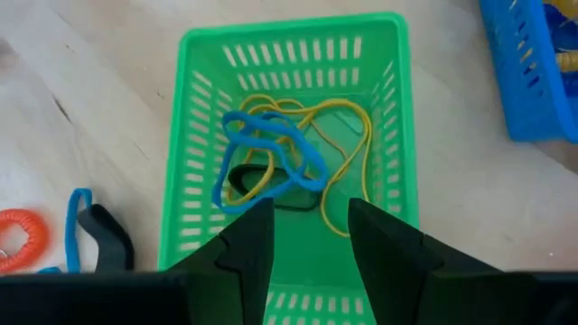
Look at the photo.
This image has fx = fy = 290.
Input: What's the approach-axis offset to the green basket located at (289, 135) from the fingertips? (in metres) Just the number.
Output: 0.076
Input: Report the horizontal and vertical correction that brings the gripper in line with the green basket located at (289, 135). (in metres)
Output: left: 0.010, up: 0.008
